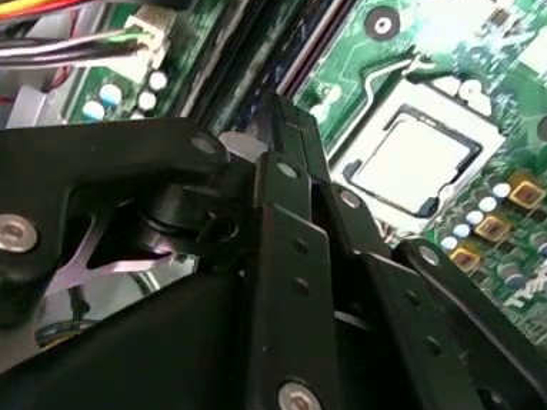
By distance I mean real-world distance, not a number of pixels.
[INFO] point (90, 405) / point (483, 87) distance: 18 centimetres
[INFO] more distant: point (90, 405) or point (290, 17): Point (290, 17)
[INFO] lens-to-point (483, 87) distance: 20 centimetres
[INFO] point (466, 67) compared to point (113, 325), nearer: Point (113, 325)
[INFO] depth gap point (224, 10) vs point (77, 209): 9 centimetres
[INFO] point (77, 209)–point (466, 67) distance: 15 centimetres
